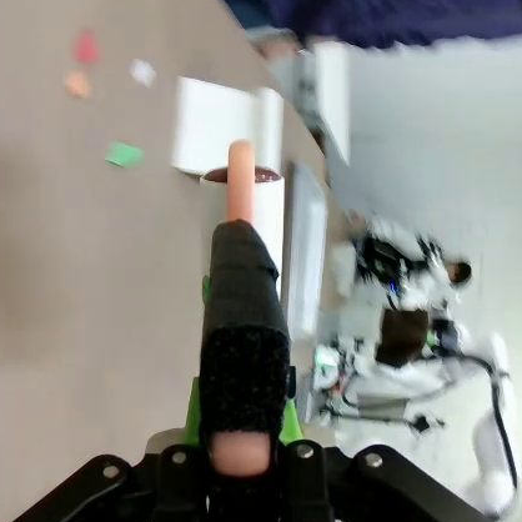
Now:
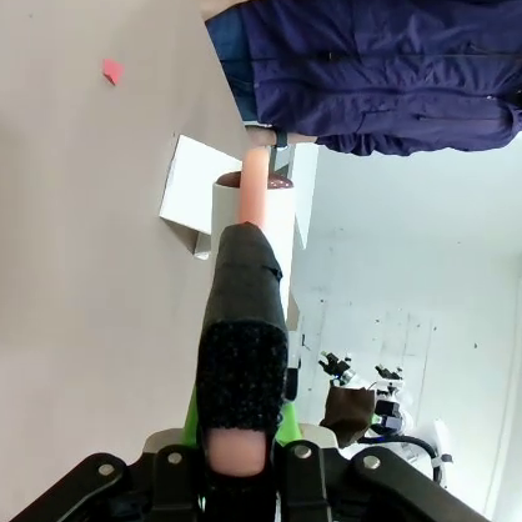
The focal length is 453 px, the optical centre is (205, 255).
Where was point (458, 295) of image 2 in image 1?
[508, 195]
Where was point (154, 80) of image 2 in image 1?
[147, 34]
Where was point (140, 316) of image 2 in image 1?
[171, 273]
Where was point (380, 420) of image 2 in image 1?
[435, 339]
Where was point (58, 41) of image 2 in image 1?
[28, 26]
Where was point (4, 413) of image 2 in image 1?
[41, 399]
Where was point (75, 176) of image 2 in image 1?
[75, 155]
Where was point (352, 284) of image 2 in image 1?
[401, 190]
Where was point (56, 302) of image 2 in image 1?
[77, 283]
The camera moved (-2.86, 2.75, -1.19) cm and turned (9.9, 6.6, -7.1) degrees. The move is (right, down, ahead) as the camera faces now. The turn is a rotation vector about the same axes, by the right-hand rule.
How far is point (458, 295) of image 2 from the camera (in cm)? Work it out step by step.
Match in image 1: (508, 195)
Lens distortion: too large to triangulate
Depth ≈ 394.2 cm
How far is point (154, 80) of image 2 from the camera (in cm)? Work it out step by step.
Match in image 1: (147, 34)
Lens distortion: too large to triangulate
Depth ≈ 42.8 cm
